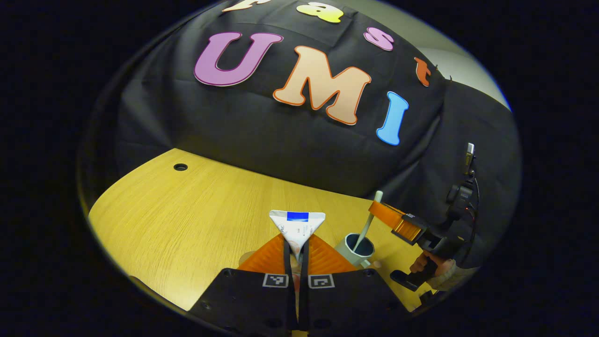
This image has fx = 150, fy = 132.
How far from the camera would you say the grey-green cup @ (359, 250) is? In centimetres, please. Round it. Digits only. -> 27
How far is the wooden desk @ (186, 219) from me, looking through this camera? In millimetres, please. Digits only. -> 248
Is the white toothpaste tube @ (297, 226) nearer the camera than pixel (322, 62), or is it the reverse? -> white toothpaste tube @ (297, 226)
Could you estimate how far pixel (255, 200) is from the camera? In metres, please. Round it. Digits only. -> 0.44
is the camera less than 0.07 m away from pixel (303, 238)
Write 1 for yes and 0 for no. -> 0
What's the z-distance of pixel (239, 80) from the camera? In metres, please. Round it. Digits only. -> 0.38
